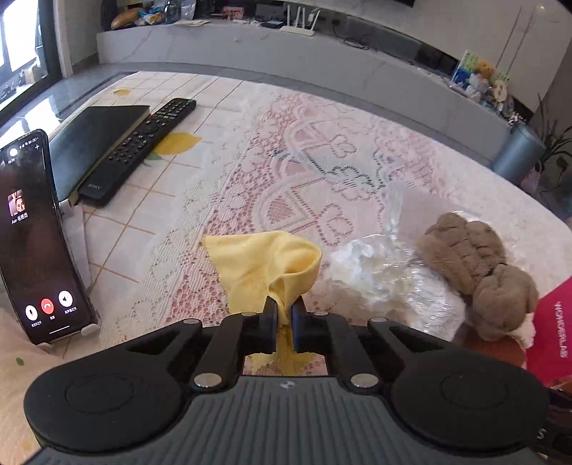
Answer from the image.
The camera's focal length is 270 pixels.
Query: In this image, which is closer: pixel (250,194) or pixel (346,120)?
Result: pixel (250,194)
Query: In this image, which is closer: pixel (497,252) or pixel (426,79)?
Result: pixel (497,252)
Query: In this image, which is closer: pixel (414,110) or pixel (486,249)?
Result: pixel (486,249)
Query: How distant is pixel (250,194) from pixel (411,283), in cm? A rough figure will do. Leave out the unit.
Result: 17
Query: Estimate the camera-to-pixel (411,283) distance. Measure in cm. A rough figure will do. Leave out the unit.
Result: 17
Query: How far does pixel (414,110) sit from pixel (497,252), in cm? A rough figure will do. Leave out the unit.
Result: 152
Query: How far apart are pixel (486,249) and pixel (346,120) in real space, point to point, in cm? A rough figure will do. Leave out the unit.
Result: 30
